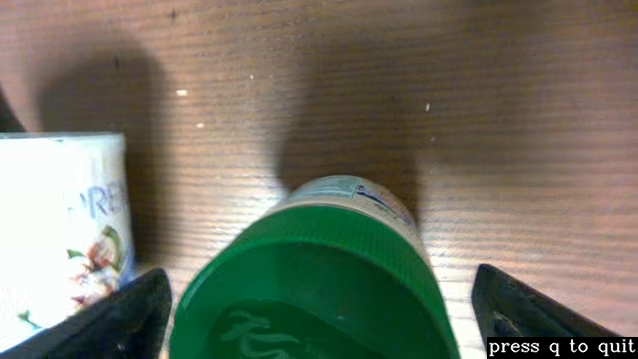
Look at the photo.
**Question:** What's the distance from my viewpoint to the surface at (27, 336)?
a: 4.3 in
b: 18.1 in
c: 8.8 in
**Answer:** a

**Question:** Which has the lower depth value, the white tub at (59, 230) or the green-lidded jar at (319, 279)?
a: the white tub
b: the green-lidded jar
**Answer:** b

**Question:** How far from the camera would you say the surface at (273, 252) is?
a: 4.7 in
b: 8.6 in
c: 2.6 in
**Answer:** c

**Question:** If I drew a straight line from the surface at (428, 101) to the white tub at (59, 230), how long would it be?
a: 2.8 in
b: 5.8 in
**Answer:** b

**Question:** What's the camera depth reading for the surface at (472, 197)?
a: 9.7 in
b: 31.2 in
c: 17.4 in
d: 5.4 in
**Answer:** d

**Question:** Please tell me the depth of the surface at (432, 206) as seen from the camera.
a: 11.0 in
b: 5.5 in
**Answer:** b

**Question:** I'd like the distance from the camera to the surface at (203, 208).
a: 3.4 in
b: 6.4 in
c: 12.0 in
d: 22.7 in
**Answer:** b

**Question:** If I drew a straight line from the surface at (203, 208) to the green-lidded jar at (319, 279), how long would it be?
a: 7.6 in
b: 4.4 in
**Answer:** b

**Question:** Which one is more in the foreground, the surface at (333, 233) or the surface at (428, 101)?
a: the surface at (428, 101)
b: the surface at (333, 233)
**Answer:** b

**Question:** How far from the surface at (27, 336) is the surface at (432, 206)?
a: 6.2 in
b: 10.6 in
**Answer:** a

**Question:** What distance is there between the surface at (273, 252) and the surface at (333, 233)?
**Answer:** 0.5 in

